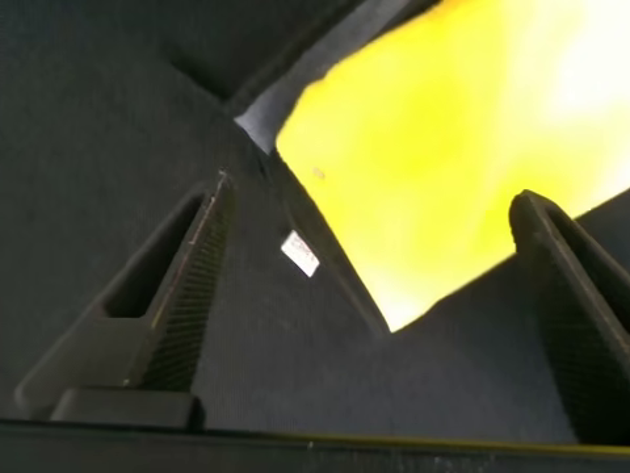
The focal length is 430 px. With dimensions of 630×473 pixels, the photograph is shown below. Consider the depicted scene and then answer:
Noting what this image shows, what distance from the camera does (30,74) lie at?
8.47 inches

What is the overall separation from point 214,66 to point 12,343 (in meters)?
0.201

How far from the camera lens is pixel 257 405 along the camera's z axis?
0.869 ft

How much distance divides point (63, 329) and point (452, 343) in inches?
9.05

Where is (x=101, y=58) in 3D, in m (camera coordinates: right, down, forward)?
(-0.106, -0.088, 0.213)

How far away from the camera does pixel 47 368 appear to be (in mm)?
73

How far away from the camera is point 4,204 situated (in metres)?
0.233

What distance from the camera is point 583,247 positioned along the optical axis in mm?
102

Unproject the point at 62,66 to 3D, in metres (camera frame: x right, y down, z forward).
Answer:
(-0.126, -0.085, 0.214)

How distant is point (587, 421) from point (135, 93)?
0.226 metres

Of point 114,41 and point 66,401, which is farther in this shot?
point 114,41

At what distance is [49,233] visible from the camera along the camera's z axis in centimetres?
23.8

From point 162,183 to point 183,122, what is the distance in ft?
0.113

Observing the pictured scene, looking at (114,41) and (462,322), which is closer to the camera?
(114,41)

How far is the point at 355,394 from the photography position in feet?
0.859

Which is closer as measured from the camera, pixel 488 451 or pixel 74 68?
pixel 488 451

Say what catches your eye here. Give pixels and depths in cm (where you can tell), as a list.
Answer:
- towel [483, 132]
- small white label [299, 252]: 23.7 cm

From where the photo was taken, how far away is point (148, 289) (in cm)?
9.2
